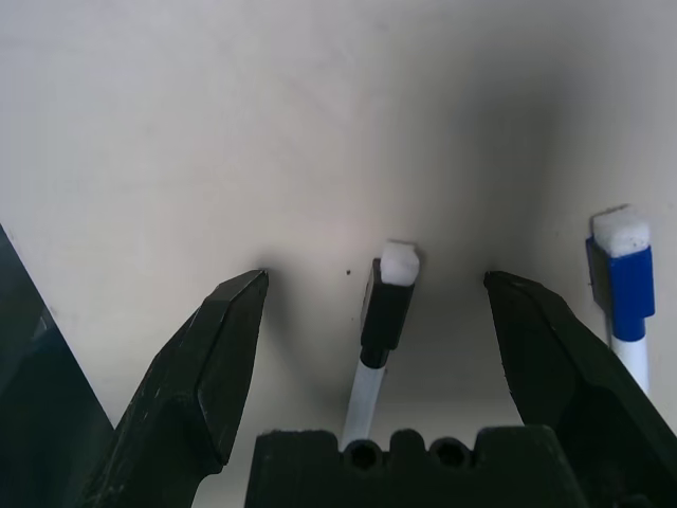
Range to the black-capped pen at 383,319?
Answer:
114 millimetres
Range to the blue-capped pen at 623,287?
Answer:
109 millimetres
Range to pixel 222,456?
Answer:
87 millimetres
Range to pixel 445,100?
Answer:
95 millimetres
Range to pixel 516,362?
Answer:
101 millimetres
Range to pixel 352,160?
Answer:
103 millimetres
